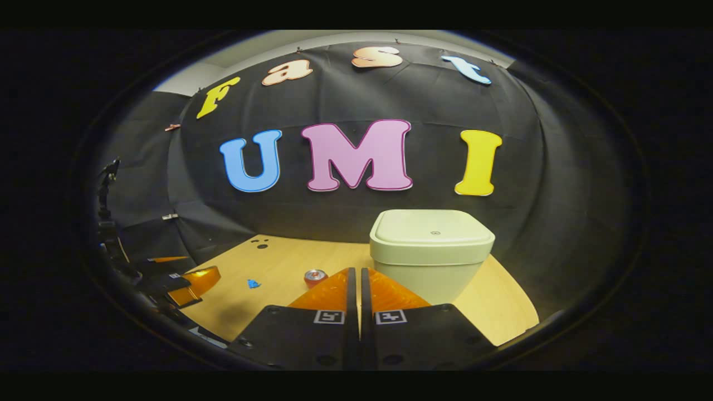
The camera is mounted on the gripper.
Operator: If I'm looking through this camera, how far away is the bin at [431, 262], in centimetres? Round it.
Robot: 23 centimetres
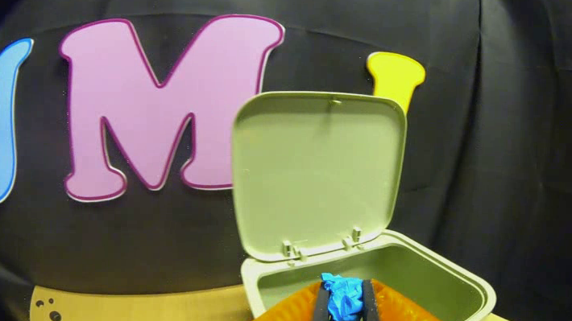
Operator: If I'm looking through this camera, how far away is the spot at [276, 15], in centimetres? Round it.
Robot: 35 centimetres
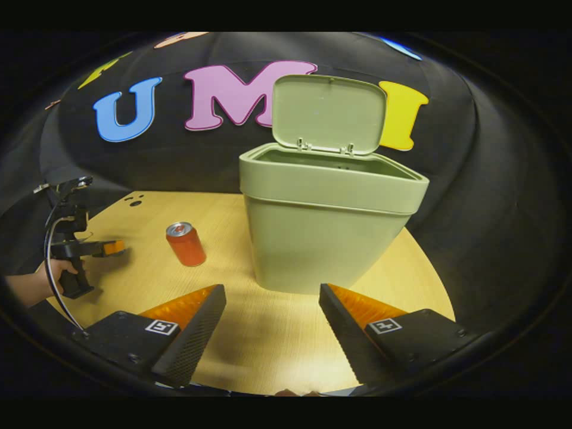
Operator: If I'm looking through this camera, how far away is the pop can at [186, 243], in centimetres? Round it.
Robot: 29 centimetres
